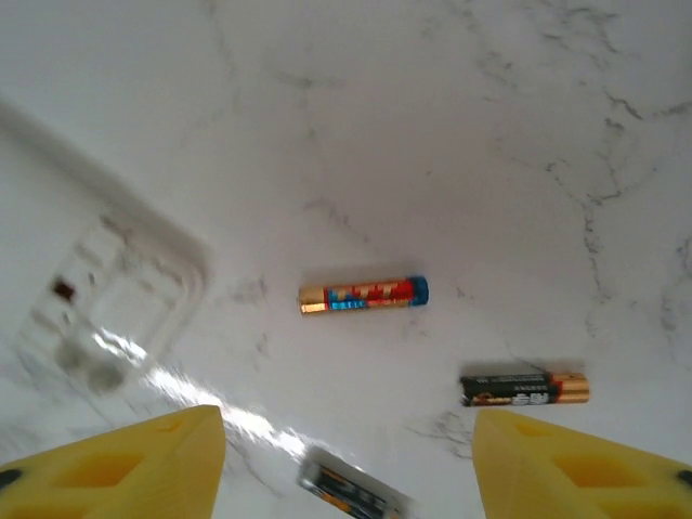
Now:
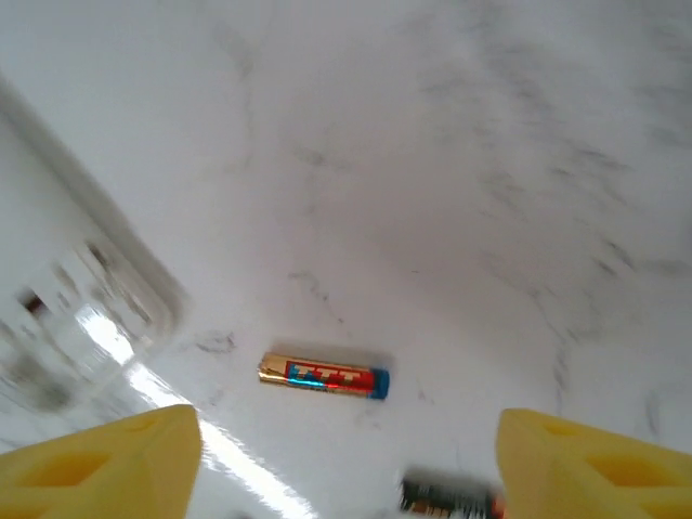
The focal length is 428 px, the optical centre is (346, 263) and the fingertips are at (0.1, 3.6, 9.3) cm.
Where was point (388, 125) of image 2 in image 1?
[369, 30]
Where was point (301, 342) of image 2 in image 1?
[332, 269]
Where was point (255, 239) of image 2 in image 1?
[262, 178]
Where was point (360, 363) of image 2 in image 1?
[394, 275]
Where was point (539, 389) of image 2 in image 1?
[572, 262]
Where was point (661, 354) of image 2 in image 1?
[684, 198]
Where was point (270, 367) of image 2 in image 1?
[308, 299]
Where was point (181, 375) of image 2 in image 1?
[223, 329]
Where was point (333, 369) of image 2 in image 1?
[370, 285]
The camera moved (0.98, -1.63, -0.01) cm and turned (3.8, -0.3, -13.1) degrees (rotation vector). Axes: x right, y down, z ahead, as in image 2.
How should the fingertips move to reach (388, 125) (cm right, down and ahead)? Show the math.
Match in image 1: (369, 30)
Lens distortion: small
Without the rotation = (369, 30) rotated by (-3.8, 0.3, 13.1) degrees = (418, 76)
Parallax in y = 76 - 125 = -49 px
Pixels from centre = 76 - 263 = -187 px
Depth = (focal length * move down - pixels from centre * move ahead) / parallax = (428 * (-1.63) - (-187) * (-0.01)) / (-49) = (-697.64 - 1.87) / (-49) = -699.51 / (-49) = 14.3 cm
Right of the camera = (x - centre x) * depth / focal length = (388 - 346) * 14.3 / 428 = 1.4 cm
Down from the camera = (y - centre y) * depth / focal length = (125 - 263) * 14.3 / 428 = -4.6 cm
From the fingertips = (right, down, depth) - fingertips = (1.4, -4.6, 14.3) - (0.1, 3.6, 9.3) = (1.3, -8.2, 5.0) cm
If I closed now, would that point be between the fingertips? no
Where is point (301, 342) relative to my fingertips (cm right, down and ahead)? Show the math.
Match in image 1: (332, 269)
Lens distortion: small
Without the rotation = (332, 269) rotated by (-3.8, 0.3, 13.1) degrees = (330, 294)
Parallax in y = 294 - 342 = -48 px
Pixels from centre = 294 - 263 = 31 px
Depth = (focal length * move down - pixels from centre * move ahead) / parallax = (428 * (-1.63) - 31 * (-0.01)) / (-48) = (-697.64 - (-0.31)) / (-48) = -697.33 / (-48) = 14.5 cm
Right of the camera = (x - centre x) * depth / focal length = (301 - 346) * 14.5 / 428 = -1.5 cm
Down from the camera = (y - centre y) * depth / focal length = (342 - 263) * 14.5 / 428 = 2.7 cm
From the fingertips = (right, down, depth) - fingertips = (-1.5, 2.7, 14.5) - (0.1, 3.6, 9.3) = (-1.6, -0.9, 5.2) cm
If I closed now, would that point be between the fingertips? no
